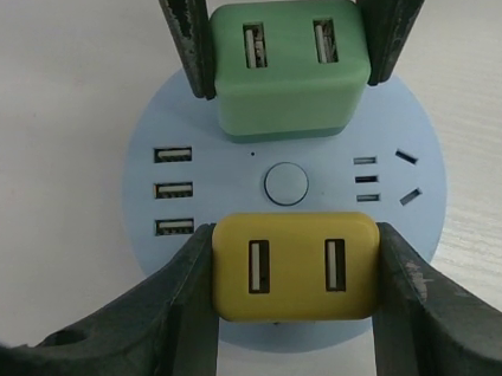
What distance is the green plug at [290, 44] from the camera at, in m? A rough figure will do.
0.13
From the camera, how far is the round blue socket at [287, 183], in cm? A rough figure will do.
17
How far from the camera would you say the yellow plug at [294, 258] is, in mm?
118
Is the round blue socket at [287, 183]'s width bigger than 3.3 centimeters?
no
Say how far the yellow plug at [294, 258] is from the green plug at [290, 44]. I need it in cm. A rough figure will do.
5
